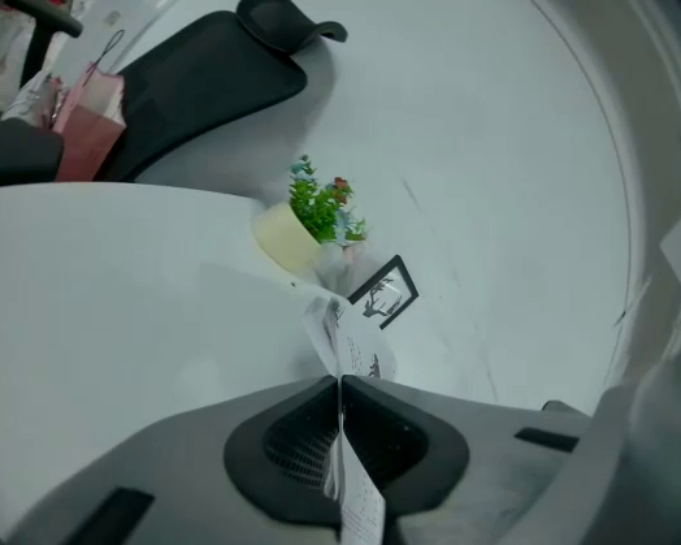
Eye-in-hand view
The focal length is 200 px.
Tell me the depth offset from the spot at (352, 403) to the spot at (294, 212). No need to be exact. -> about 9 in
Tell me the depth offset from the spot at (290, 392) to the spot at (365, 160). No need to be exact. -> about 14 in
Tell me the depth offset from the spot at (168, 390) to the spot at (217, 289). No need to be exact. -> about 4 in
